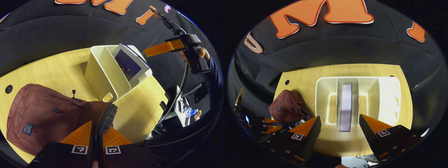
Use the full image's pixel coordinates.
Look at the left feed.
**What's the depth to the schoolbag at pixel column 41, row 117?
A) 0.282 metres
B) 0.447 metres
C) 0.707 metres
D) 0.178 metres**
D

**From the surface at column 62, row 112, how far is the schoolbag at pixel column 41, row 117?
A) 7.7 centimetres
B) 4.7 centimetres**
A

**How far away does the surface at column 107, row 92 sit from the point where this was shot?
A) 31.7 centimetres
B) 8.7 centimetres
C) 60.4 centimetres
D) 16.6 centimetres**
A

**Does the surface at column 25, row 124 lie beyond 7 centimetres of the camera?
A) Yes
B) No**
A

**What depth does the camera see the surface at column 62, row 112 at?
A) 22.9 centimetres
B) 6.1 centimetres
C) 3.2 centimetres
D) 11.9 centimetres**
A

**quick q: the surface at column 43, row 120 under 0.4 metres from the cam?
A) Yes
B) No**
A

